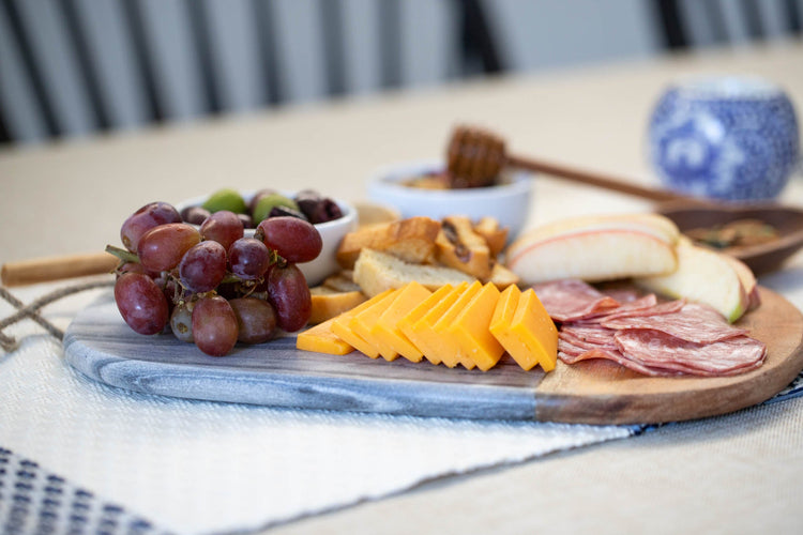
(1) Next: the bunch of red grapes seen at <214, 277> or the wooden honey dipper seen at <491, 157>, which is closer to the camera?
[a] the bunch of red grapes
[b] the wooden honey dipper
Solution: a
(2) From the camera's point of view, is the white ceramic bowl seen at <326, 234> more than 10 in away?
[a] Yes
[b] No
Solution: a
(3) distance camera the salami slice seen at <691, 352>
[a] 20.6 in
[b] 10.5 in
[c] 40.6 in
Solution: a
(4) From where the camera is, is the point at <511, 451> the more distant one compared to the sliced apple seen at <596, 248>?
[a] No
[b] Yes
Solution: a
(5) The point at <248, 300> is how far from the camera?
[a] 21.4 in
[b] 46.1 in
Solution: a
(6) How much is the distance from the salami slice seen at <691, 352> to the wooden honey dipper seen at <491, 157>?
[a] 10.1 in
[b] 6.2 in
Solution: a
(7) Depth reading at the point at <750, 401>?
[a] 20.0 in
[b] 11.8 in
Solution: a
